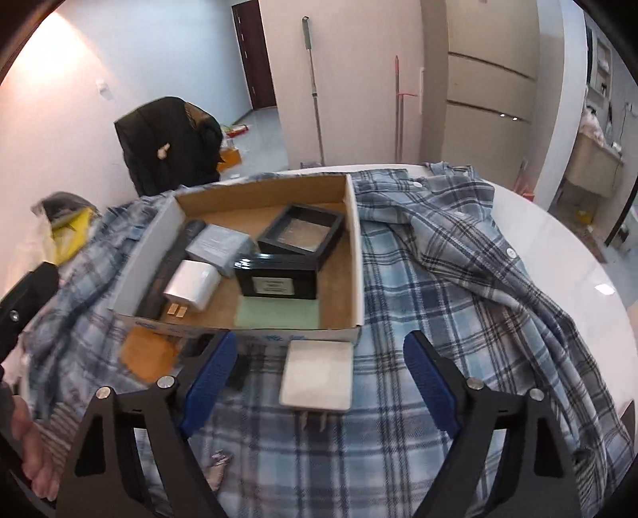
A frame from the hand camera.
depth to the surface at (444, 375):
7 cm
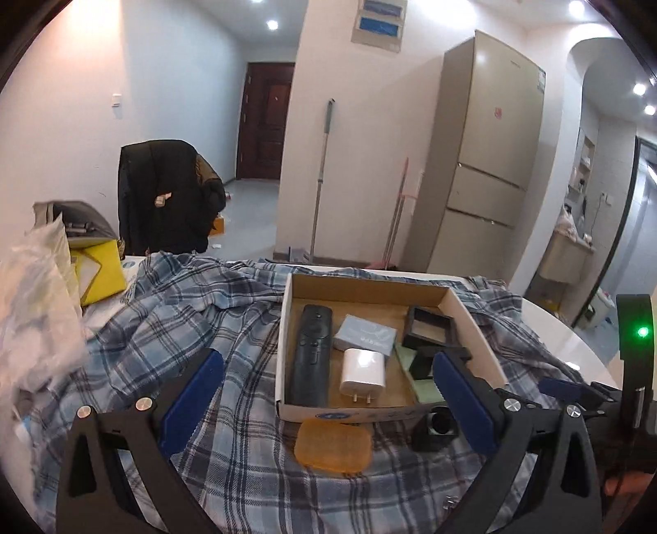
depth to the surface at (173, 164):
105 cm
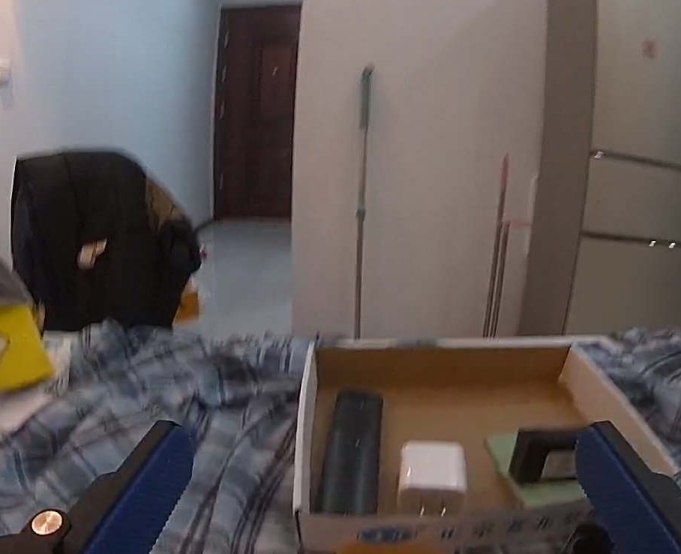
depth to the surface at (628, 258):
125 cm
